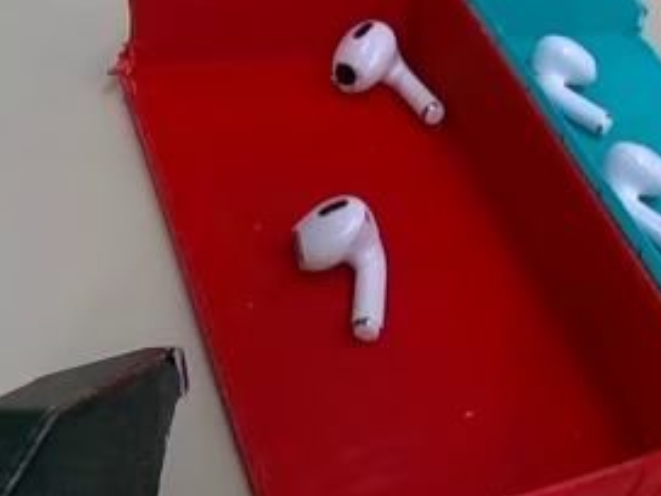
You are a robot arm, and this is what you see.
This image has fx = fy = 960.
Prompt: Quick sanity check: the surface at (x=122, y=443) more than 20 centimeters out from the camera?
Options: No | Yes
Response: No

Prompt: Please identify which of the surface at (x=3, y=285) and the surface at (x=1, y=407) is nearest the camera.
Options: the surface at (x=1, y=407) | the surface at (x=3, y=285)
Response: the surface at (x=1, y=407)

Prompt: Which is nearer in depth, the surface at (x=431, y=215) or the surface at (x=319, y=382)?
Options: the surface at (x=319, y=382) | the surface at (x=431, y=215)
Response: the surface at (x=319, y=382)

